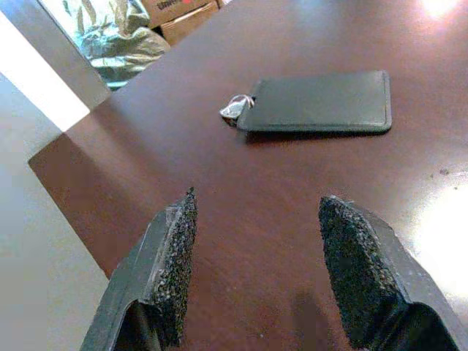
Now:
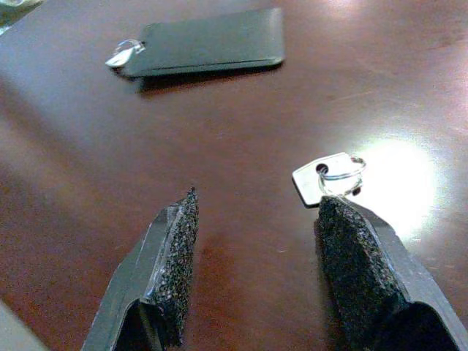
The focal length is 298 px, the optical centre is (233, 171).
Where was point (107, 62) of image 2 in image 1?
[222, 112]
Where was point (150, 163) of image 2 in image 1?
[258, 216]
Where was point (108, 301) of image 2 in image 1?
on the gripper
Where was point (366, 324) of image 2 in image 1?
on the gripper
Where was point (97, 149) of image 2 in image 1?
[210, 195]
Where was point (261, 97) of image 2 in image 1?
[367, 163]
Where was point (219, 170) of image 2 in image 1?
hidden
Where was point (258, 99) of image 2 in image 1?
[364, 165]
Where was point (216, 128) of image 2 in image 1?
[321, 190]
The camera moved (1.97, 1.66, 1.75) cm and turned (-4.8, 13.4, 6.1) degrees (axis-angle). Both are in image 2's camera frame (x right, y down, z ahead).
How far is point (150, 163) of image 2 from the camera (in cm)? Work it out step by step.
In image 1: (258, 216)
Lens distortion: small
With the camera's turn undone = (258, 216) rotated by (4.8, -13.4, -6.1) degrees = (191, 192)
Shift in x = 191 - 150 = 41 px
Pixels from centre = 191 - 233 = -42 px
Depth = (focal length × move right - pixels from centre × move ahead) / shift = (298 × 1.97 - (-42) × 1.75) / 41 = (587.06 - (-73.5)) / 41 = 660.56 / 41 = 16.1 cm
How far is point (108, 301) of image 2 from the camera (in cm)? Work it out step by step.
In image 1: it moves with the camera, so can't triangulate
Depth by eye ≈ 6.6 cm
